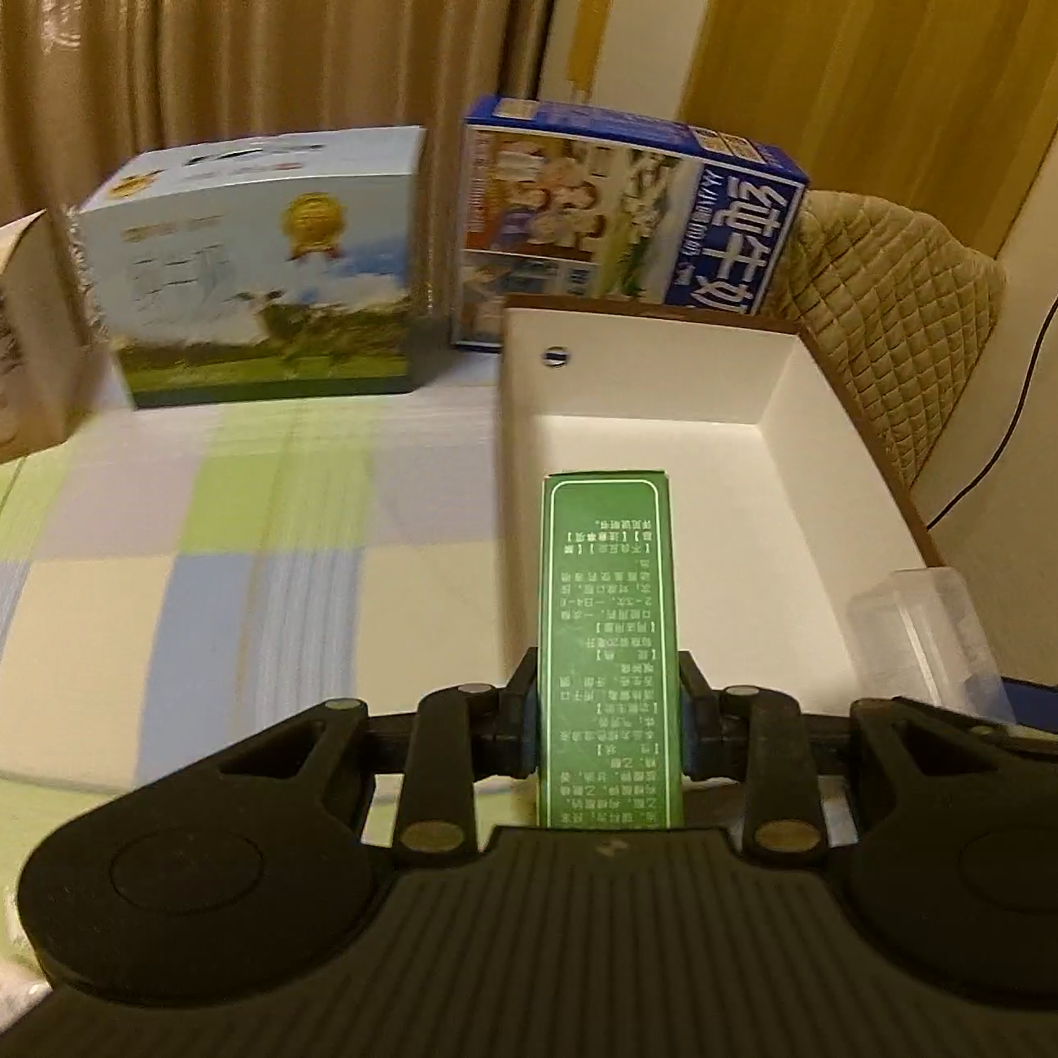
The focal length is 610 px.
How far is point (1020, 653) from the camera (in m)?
0.685
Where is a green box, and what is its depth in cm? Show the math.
Position in the image: (607, 626)
Edge pixels: (538, 650), (676, 649)
Size in the image = sqrt((676 - 538)^2 + (650 - 649)^2) = 138 px
Real size: about 2.8 cm
Distance = focal length * real size / size in the image = 610 * 2.8 / 138 = 12.4 cm
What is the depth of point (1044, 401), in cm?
63.2
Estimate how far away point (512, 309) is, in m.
0.412
